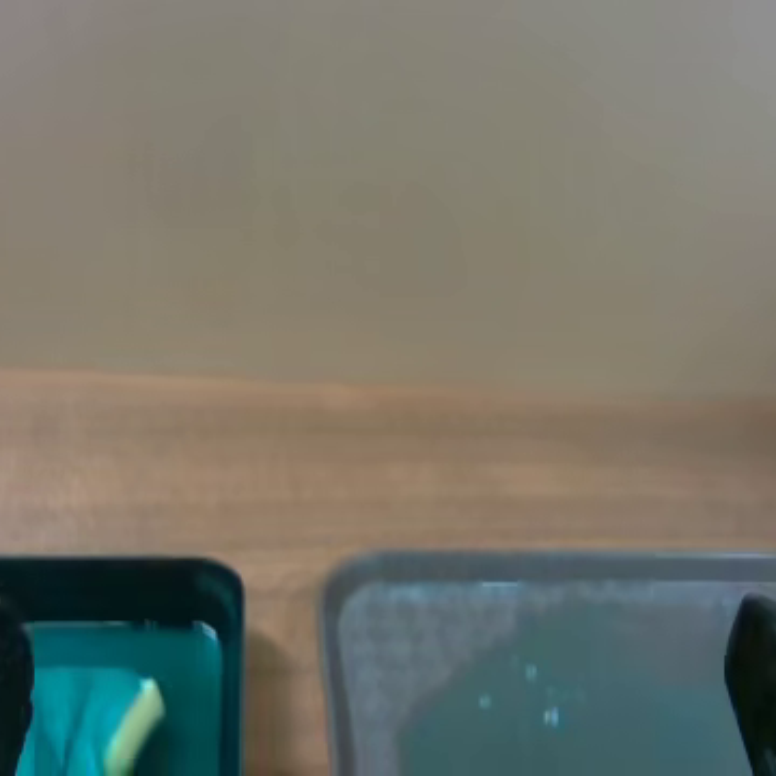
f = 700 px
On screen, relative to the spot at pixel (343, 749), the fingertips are higher.
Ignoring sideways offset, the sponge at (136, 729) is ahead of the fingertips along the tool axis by 0.11 meters.
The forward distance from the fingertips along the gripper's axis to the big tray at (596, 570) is 0.26 meters.
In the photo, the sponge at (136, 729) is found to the left of the gripper.
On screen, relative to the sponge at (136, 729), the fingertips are higher.
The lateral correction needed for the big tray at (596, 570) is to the right.
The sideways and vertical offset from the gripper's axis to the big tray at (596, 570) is 0.13 meters to the right and 0.21 meters down.
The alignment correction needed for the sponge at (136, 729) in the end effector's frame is 0.09 meters to the left and 0.16 meters down.
